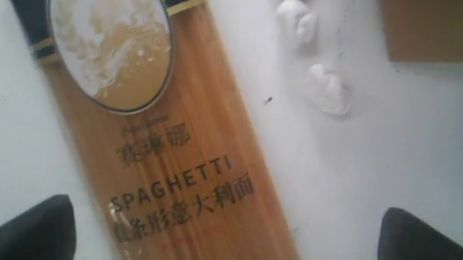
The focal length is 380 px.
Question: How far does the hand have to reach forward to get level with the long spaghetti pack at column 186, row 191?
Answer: 54 mm.

